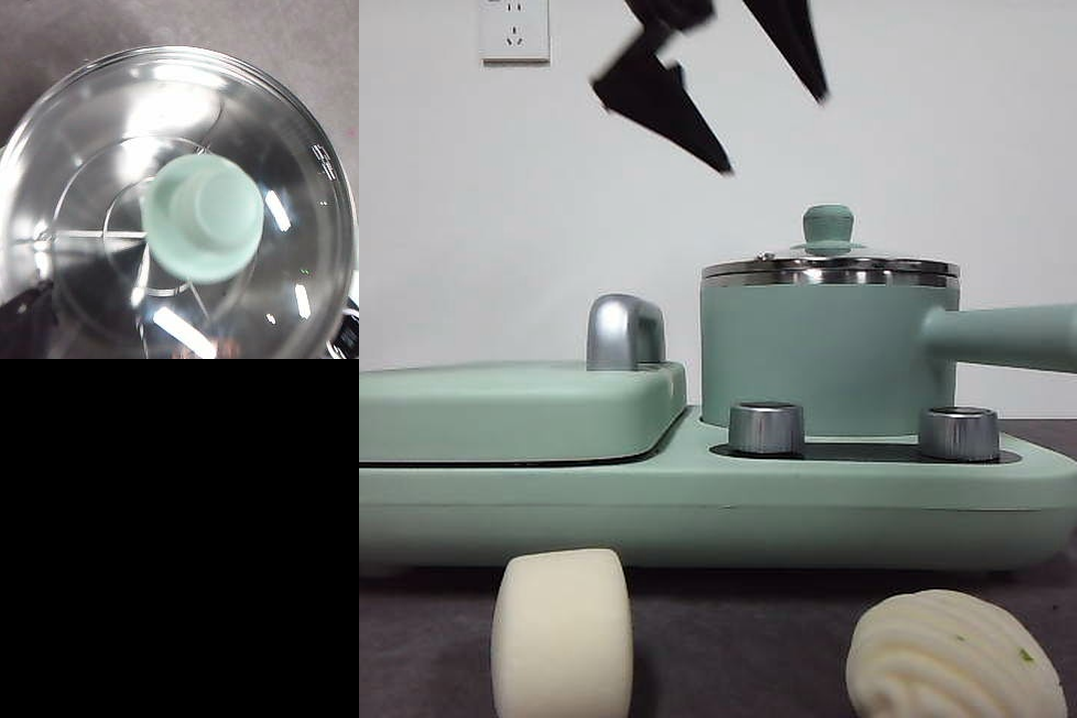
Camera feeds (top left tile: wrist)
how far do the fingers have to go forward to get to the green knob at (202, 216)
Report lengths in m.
0.047 m.
